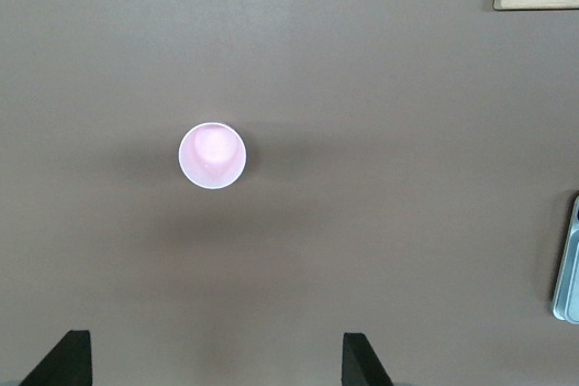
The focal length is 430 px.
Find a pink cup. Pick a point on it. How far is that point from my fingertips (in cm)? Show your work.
Where the fingertips would meet: at (219, 341), depth ≈ 16.4 cm
Pink cup: at (212, 149), depth ≈ 55.1 cm
Forward = object depth − fingertip depth = 55.1 − 16.4 = 38.7 cm
Right of the fingertips ≈ -3.3 cm
Down from the fingertips ≈ -10.3 cm
Total distance = √(forward² + right² + down²) = √(38.7² + (-3.3)² + (-10.3)²) = 40.2 cm
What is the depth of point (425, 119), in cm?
55.7
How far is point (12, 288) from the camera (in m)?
0.609
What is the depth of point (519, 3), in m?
0.515
